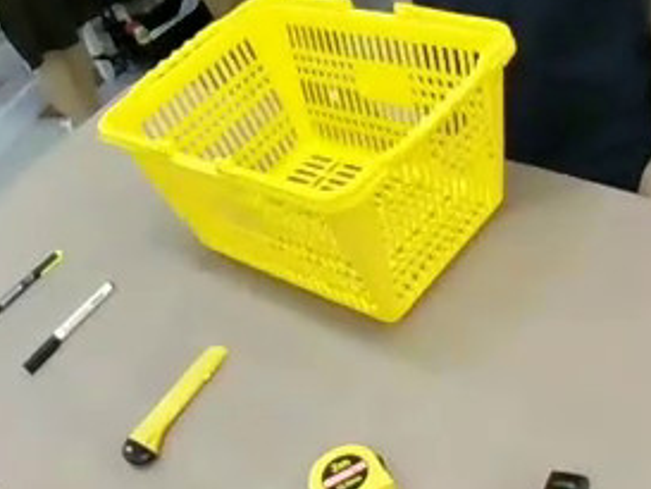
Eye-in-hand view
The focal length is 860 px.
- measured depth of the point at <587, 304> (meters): 0.729
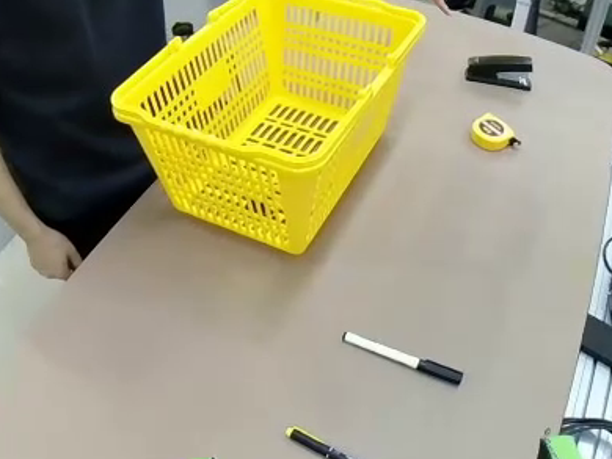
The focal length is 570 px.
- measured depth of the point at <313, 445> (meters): 0.527
